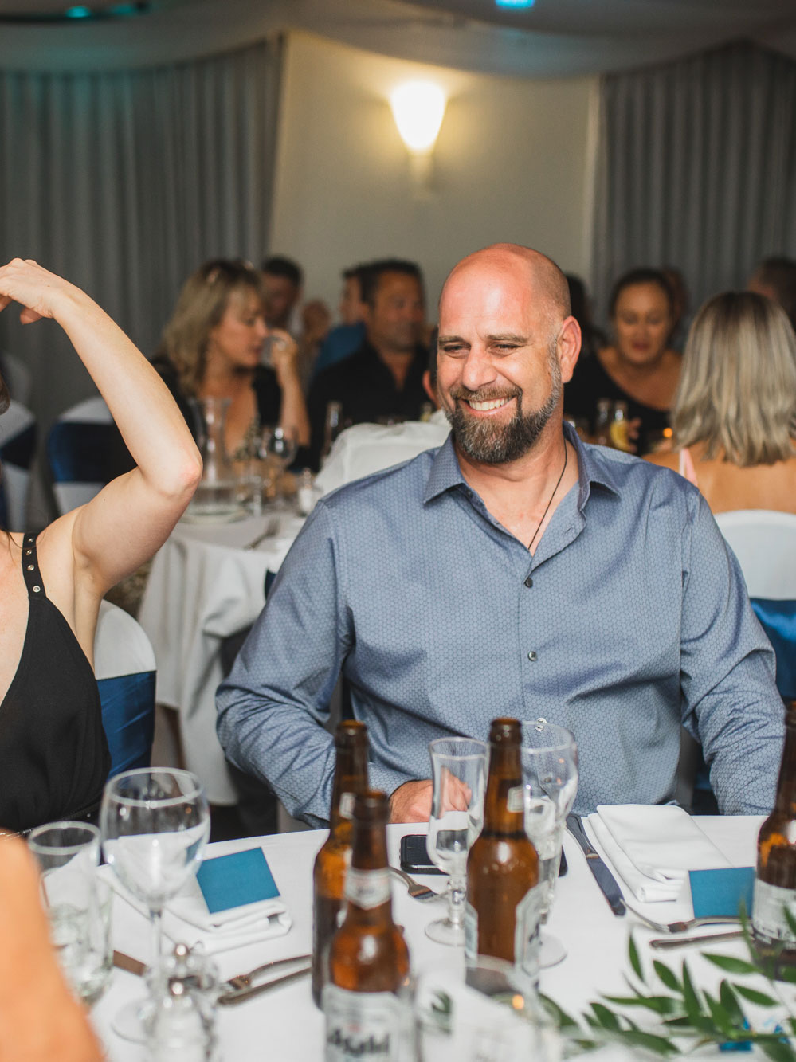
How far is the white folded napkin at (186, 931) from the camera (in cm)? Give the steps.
Edge pixels: (115, 898), (291, 926)
Actual span ~ 18.6 cm
Span in the image = sqrt((291 - 115)**2 + (926 - 898)**2) = 178 px
Focal length ~ 1190 px
Distance from the camera = focal length * actual span / span in the image = 1190 * 18.6 / 178 = 124.3 cm
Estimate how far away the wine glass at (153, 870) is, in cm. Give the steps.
Edge pixels: (144, 768), (144, 1039)
Actual span ~ 24.6 cm
Span in the image = 1039 - 768 = 271 px
Distance from the camera = focal length * actual span / span in the image = 1190 * 24.6 / 271 = 108.0 cm
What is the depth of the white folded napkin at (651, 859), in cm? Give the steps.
Edge pixels: (609, 805), (671, 900)
Actual span ~ 13.2 cm
Span in the image = sqrt((671 - 609)**2 + (900 - 805)**2) = 113 px
Distance from the camera = focal length * actual span / span in the image = 1190 * 13.2 / 113 = 139.0 cm
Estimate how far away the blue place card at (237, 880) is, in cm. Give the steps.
Edge pixels: (200, 889), (270, 870)
Actual span ~ 7.9 cm
Span in the image = sqrt((270 - 200)**2 + (889 - 870)**2) = 73 px
Distance from the camera = focal length * actual span / span in the image = 1190 * 7.9 / 73 = 128.8 cm
